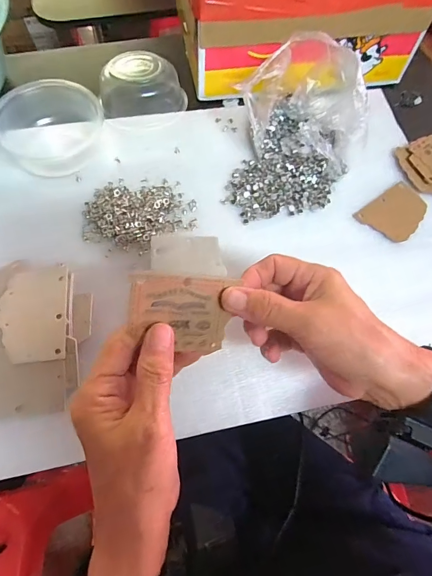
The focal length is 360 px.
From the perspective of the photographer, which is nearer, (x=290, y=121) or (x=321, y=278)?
(x=321, y=278)

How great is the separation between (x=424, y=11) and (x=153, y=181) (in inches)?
14.92

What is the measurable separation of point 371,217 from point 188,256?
0.771ft

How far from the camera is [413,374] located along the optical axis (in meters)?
0.23

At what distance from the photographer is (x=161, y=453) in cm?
20.6

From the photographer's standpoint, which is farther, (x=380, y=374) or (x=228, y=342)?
(x=228, y=342)

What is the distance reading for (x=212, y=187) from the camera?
40.4 centimetres

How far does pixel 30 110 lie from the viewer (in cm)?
38.5

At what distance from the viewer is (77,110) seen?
0.40 m

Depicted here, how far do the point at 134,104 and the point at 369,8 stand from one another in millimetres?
296

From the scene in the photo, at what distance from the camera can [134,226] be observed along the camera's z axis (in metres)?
0.37

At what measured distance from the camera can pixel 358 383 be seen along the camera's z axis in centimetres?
24.1

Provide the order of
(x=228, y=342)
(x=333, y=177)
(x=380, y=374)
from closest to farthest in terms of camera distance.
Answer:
(x=380, y=374)
(x=228, y=342)
(x=333, y=177)

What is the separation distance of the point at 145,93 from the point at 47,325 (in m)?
0.30

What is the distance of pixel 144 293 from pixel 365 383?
0.16m

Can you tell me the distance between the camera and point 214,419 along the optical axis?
30.3 centimetres

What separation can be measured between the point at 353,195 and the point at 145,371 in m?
0.31

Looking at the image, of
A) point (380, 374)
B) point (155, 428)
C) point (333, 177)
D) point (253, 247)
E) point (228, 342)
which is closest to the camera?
point (155, 428)

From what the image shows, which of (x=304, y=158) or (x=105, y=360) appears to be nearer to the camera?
(x=105, y=360)

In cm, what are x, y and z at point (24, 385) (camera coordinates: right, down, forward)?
(-15.8, 8.1, 29.8)

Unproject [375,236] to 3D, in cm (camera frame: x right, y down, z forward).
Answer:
(17.2, -5.6, 38.9)

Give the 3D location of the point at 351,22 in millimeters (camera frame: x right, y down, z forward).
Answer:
(162, -318, 432)

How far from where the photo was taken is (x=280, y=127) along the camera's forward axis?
0.44m
